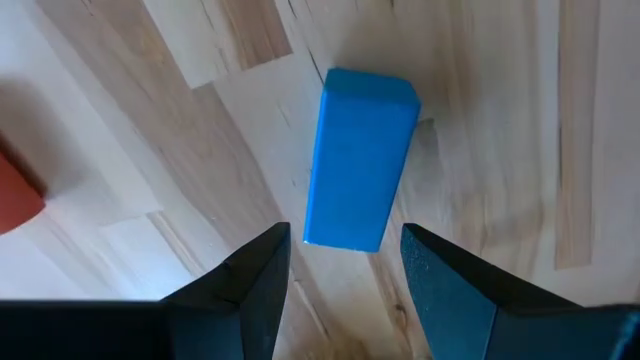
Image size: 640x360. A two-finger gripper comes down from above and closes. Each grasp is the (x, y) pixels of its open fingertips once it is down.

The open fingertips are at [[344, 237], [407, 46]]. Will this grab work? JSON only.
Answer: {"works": true}

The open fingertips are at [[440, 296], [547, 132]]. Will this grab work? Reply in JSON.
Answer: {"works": false, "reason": "misses"}

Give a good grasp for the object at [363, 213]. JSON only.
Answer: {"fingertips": [[286, 142], [419, 164]]}

